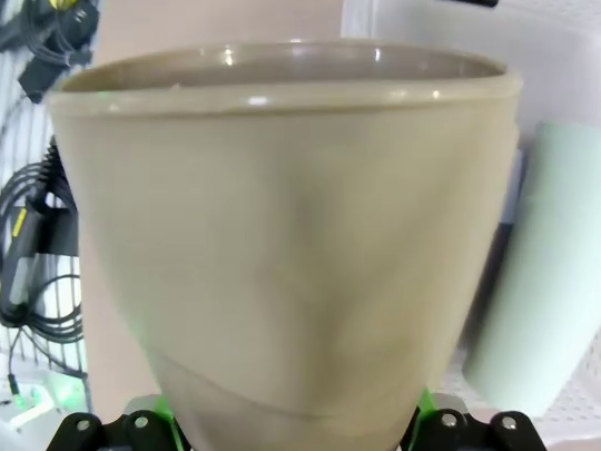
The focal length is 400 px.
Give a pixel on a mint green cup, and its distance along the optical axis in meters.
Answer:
(560,263), 0.175 meters

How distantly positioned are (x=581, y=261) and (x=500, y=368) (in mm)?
77

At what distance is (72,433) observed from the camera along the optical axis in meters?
0.081

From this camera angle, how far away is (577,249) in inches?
6.61

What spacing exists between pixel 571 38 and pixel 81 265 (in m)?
0.420

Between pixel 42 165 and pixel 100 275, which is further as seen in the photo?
pixel 42 165

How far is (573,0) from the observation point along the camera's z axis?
0.225 meters

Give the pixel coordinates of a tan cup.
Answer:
(293, 263)

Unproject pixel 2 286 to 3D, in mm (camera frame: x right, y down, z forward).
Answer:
(-393, 76, 425)

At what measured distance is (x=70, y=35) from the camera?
415 mm

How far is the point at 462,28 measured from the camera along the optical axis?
24.2 cm

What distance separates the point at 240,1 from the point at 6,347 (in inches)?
23.10

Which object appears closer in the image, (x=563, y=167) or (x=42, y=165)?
(x=563, y=167)

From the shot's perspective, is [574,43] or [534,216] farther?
[574,43]

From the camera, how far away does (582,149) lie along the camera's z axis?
162 mm

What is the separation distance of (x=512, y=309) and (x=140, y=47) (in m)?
0.312

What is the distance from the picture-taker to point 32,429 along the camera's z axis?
1.375 feet

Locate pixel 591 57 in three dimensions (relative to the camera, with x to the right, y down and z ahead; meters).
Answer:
(0.218, -0.129, 0.227)

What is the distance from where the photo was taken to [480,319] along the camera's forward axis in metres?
0.249
